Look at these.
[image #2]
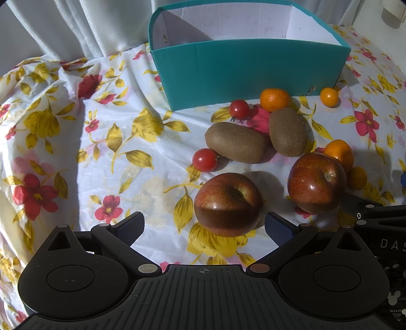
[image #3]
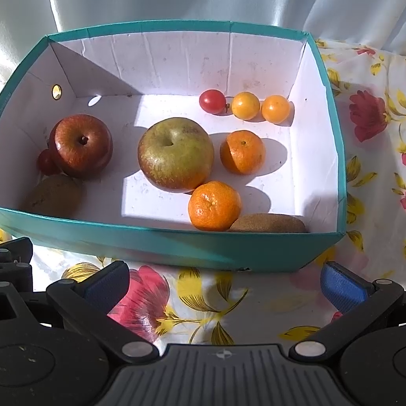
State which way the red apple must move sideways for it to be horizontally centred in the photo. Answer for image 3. right
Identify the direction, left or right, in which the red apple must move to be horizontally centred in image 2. left
